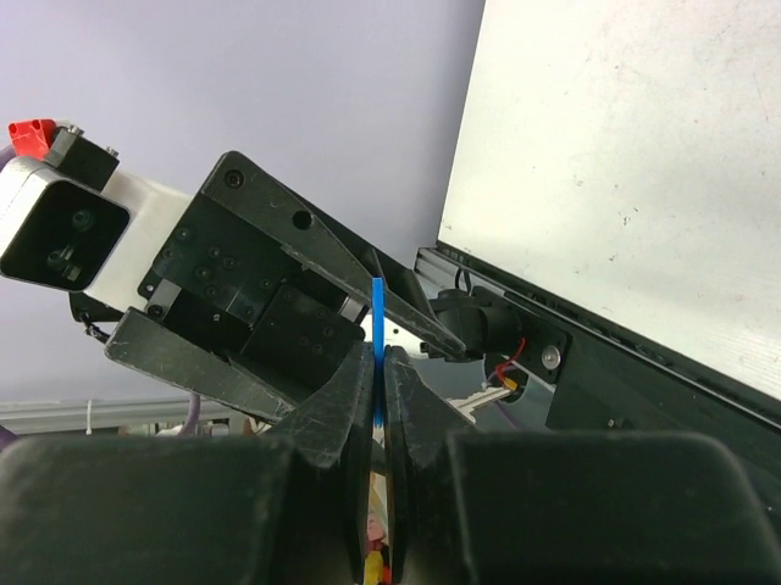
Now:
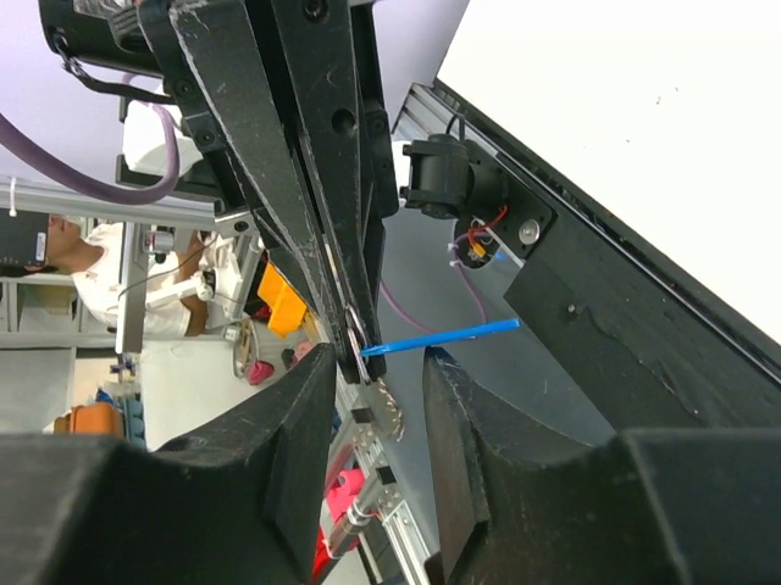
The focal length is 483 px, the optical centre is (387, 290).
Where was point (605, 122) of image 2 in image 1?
[588, 248]
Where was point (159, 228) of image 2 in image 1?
[214, 422]
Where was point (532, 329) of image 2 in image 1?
hidden
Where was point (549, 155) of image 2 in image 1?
[549, 285]
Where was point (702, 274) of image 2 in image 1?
[719, 365]
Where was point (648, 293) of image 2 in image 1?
[677, 392]
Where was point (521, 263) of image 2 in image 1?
[553, 389]
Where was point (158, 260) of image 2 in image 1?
hidden
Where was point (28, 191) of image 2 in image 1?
[101, 410]
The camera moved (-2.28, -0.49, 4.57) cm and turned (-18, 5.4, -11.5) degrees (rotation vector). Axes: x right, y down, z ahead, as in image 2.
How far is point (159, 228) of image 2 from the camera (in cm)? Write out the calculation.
Match in image 1: (214, 422)
Lens distortion: small
Without the rotation = (214, 422) rotated by (18, -5.4, 11.5) degrees = (157, 228)
Disparity in x = 157 - 159 = -2 px, too small to triangulate
Estimated depth ≈ 96.0 cm
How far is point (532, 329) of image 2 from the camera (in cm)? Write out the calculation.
Match in image 1: hidden, so can't triangulate
Estimated depth ≈ 56.3 cm
